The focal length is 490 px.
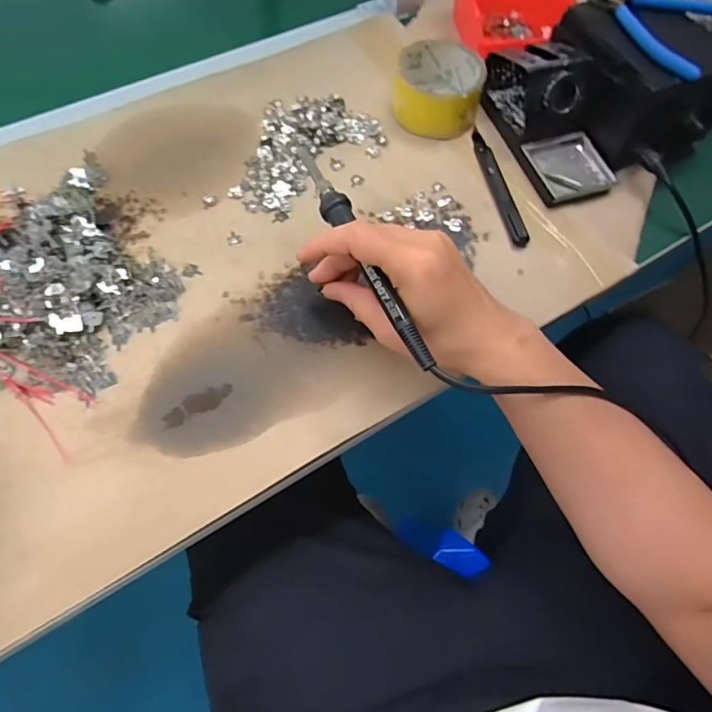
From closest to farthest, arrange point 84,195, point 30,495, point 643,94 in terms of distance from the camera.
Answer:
point 30,495, point 643,94, point 84,195

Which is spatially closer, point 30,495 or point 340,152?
point 30,495

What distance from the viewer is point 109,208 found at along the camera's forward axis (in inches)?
17.14

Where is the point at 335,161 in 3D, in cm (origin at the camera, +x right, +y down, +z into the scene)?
(-1.9, -18.8, 46.2)

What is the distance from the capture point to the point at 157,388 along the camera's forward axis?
372mm

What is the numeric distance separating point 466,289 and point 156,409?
0.24 metres

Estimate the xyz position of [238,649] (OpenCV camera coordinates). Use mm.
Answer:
(-98, 245, 424)

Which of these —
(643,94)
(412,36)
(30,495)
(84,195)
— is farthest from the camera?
(412,36)

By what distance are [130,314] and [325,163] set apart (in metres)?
0.22

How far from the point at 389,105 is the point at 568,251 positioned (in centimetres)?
23.1

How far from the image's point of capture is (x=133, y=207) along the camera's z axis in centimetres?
43.7

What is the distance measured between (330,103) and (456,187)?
161 millimetres

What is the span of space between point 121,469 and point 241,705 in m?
0.23

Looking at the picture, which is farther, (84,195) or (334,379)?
(84,195)

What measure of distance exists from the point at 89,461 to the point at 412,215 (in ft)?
1.06

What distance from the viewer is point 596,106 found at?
17.36 inches

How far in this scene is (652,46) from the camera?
40.7cm

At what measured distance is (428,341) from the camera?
1.035 feet

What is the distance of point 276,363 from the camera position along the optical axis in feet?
1.25

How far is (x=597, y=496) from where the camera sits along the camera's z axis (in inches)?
12.75

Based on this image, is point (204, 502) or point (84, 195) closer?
point (204, 502)

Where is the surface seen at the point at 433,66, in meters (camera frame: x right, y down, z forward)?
(0.081, -0.302, 0.493)

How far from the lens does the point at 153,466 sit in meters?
0.35
